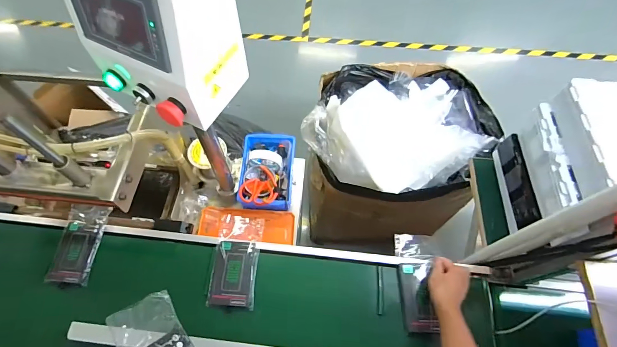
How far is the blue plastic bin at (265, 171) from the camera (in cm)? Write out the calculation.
Edge pixels: (265, 133), (265, 210)
Physical span ≈ 20.5 cm
Span in the image = 210 - 133 = 77 px
Focal length ≈ 320 px
Distance = focal length * physical span / span in the image = 320 * 20.5 / 77 = 85.2 cm
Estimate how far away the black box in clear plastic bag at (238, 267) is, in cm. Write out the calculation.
Edge pixels: (241, 215), (229, 307)
Physical span ≈ 20.4 cm
Span in the image = sqrt((241 - 229)^2 + (307 - 215)^2) = 93 px
Distance = focal length * physical span / span in the image = 320 * 20.4 / 93 = 70.2 cm
